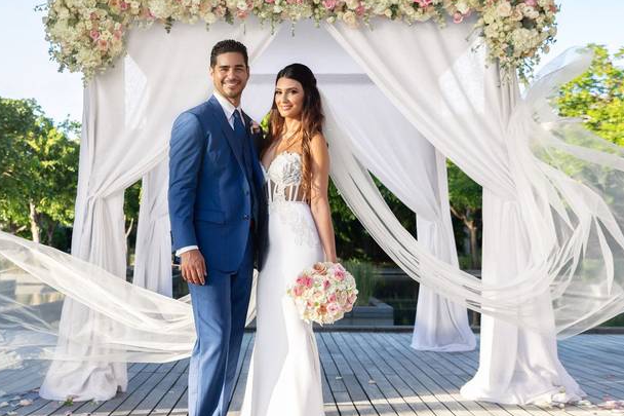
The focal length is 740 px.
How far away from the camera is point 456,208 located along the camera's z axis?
2623 centimetres

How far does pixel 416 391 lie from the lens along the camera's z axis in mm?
5350

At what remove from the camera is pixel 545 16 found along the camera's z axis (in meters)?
5.04

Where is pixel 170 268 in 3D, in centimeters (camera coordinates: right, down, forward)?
(-120, 51, 625)

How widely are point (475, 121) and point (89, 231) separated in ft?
8.94

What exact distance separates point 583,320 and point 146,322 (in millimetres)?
2744

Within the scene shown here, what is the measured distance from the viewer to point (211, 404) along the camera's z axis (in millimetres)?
3215

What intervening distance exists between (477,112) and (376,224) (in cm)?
113

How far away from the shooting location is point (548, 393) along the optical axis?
4925 mm

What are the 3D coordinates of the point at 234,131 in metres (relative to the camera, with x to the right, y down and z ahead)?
(-0.35, -0.34, 3.34)

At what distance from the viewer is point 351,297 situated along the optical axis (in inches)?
131

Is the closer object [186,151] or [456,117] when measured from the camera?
[186,151]

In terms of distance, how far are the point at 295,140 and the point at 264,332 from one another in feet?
2.93

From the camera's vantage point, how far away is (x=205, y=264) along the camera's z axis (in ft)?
10.6

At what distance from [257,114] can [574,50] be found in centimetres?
318

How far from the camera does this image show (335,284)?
3.23 meters

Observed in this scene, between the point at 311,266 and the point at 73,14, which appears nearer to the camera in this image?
the point at 311,266

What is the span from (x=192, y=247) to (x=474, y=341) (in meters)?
5.21

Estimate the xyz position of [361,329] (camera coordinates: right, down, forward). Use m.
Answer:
(0.60, 1.47, 9.06)

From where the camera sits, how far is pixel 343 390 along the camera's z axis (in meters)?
5.36

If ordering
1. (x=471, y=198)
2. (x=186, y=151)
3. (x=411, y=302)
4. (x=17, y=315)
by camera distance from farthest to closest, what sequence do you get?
(x=471, y=198) > (x=411, y=302) > (x=17, y=315) > (x=186, y=151)

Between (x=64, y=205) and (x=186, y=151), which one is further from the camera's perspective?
(x=64, y=205)

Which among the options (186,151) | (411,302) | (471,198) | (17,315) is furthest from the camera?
(471,198)
